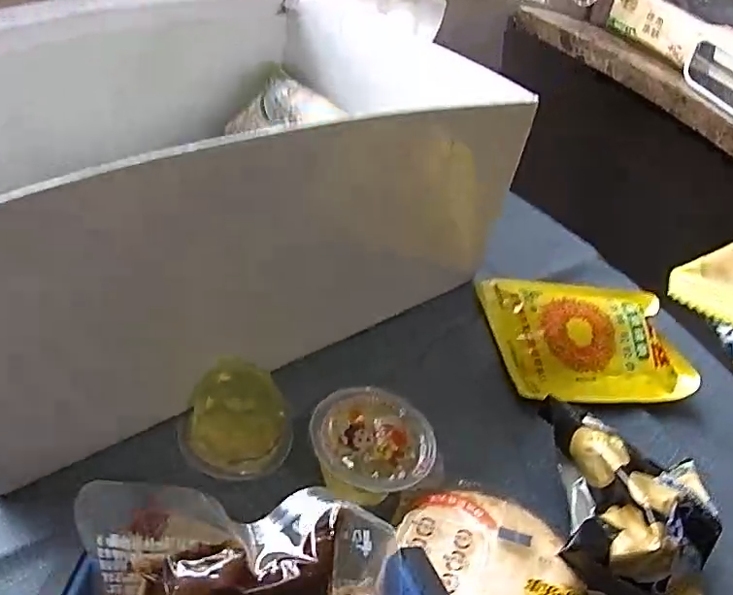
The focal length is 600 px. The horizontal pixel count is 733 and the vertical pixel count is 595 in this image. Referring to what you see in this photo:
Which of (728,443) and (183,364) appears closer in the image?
(183,364)

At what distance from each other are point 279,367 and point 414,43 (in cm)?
20.7

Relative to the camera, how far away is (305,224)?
0.22 meters

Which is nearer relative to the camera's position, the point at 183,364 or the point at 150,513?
the point at 150,513

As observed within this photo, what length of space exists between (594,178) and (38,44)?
93.0 centimetres

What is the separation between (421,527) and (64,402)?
132 millimetres

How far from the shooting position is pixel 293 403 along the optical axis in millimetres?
255

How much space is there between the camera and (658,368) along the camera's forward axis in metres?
0.32

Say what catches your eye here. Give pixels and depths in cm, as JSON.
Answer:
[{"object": "round rice-cracker pack", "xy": [500, 568], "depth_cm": 18.7}, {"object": "white box", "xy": [199, 257], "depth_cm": 19.1}]

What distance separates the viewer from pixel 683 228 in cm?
90.6

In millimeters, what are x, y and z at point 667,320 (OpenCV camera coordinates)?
(220, 8, 396)

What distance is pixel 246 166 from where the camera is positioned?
182 millimetres

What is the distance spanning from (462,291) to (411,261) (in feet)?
0.23

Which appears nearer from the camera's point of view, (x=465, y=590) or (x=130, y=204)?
(x=130, y=204)

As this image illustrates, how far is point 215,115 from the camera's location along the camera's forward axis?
0.40 m

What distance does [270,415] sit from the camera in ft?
0.75

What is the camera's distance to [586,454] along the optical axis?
0.734ft

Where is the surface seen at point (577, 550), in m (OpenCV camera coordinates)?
(0.072, 0.078, 0.175)
